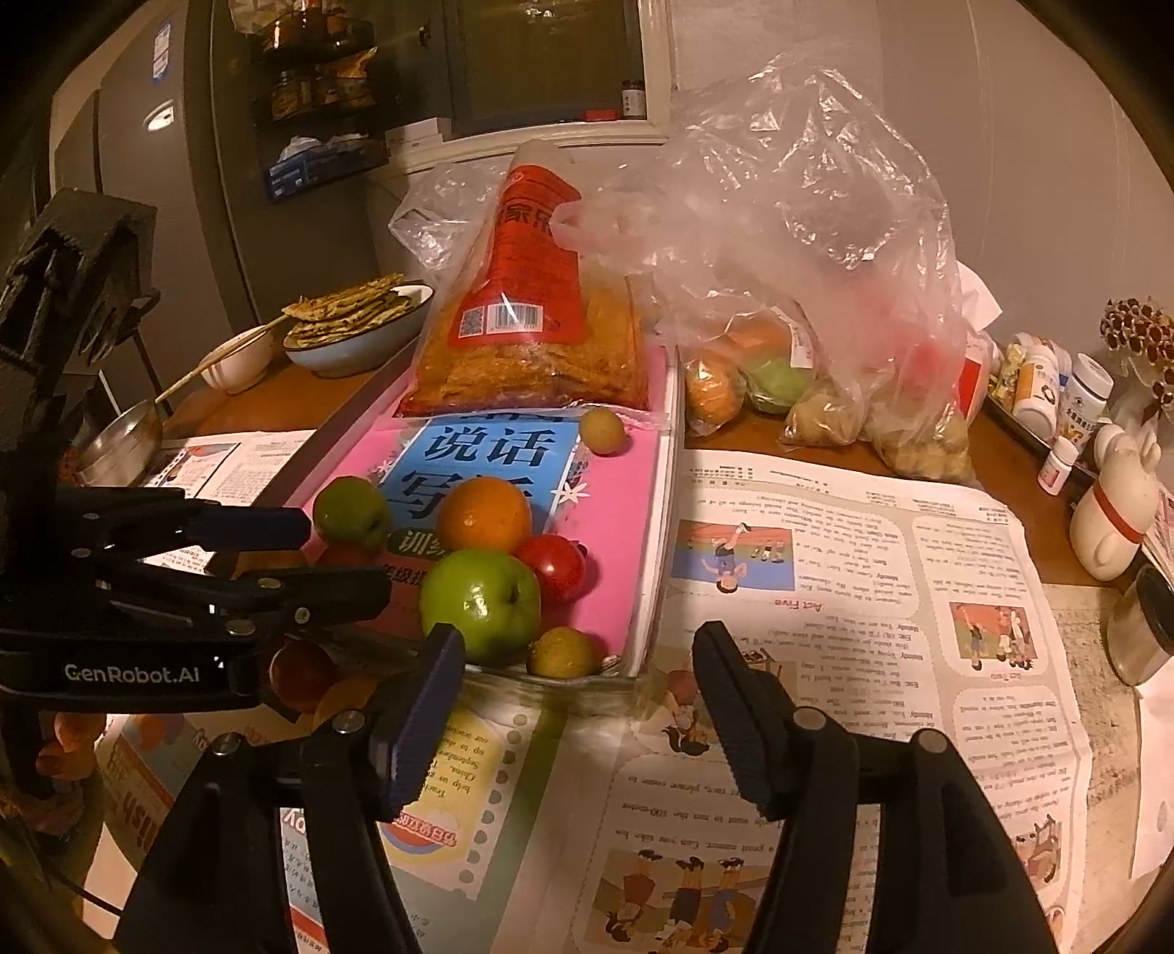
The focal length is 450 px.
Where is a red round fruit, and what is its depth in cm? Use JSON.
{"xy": [556, 561], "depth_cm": 17.5}
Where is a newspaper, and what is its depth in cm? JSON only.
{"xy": [226, 468], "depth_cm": 30.8}
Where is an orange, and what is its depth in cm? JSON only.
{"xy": [486, 511], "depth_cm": 18.2}
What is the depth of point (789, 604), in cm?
18.8
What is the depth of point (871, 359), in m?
0.22
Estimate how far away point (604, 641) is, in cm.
17.0
